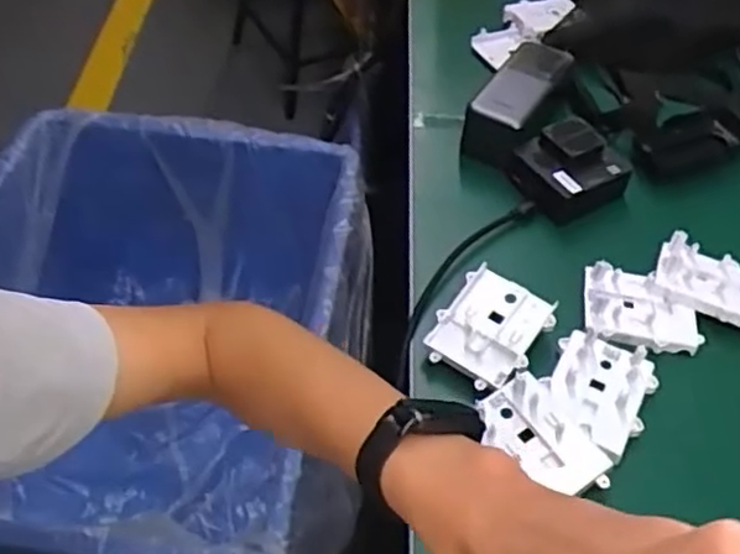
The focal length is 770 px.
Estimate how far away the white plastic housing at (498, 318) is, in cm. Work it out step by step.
Endpoints: (533, 293), (476, 389)
Real size: about 7.9 cm
Size in pixels = sqrt((533 - 476)^2 + (389 - 293)^2) = 112 px
Distance from the camera = focal length * real size / size in pixels = 770 * 7.9 / 112 = 54.3 cm
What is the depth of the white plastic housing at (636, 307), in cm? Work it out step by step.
Endpoints: (583, 295), (704, 337)
Real size: about 9.6 cm
Size in pixels = sqrt((704 - 583)^2 + (337 - 295)^2) = 128 px
Distance from the camera = focal length * real size / size in pixels = 770 * 9.6 / 128 = 57.8 cm
